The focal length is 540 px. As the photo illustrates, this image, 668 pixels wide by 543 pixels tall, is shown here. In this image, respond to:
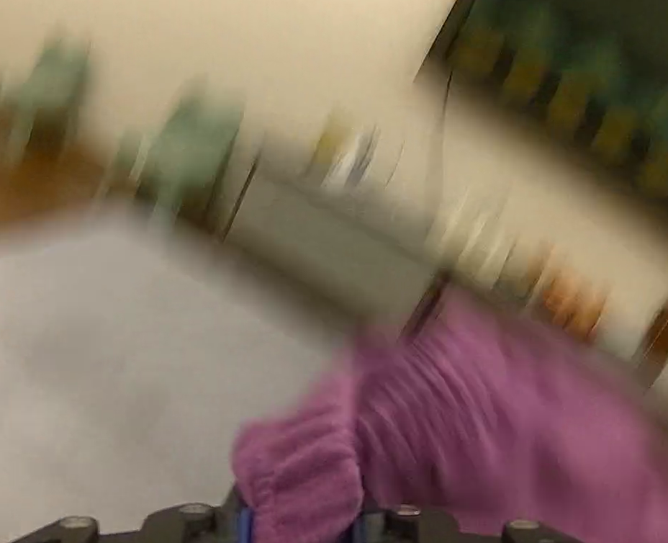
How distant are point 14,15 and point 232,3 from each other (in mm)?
1163

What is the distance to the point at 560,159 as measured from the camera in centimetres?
148.7

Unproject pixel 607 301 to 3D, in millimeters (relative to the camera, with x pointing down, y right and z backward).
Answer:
(65, 881, -1579)

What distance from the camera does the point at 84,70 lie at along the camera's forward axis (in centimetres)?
194.0

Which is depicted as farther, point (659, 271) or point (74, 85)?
point (74, 85)

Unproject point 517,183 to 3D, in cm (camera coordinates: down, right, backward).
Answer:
(-28.9, 57.0, -160.2)

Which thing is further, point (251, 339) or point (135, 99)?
point (135, 99)

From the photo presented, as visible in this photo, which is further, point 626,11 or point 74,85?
point 74,85

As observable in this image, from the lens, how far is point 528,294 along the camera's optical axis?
1443 millimetres

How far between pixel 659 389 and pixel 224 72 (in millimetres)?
1715

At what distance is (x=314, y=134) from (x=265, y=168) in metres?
0.321

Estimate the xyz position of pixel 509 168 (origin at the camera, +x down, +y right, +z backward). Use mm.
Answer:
(-335, 542, -1600)

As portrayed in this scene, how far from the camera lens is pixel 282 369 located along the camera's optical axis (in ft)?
1.643

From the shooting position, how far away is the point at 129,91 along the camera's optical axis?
6.277ft

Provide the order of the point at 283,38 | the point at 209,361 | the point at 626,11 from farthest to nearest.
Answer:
the point at 283,38, the point at 626,11, the point at 209,361

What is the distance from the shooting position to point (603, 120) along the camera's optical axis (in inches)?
55.92

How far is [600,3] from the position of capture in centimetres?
134.2

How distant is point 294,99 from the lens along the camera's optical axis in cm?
174.7

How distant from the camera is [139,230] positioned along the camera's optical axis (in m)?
0.627

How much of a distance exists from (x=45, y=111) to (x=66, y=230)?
1.620 metres

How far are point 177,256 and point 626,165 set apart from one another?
1.376m

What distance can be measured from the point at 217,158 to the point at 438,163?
2.358 feet

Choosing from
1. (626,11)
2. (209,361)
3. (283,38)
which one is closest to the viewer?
(209,361)
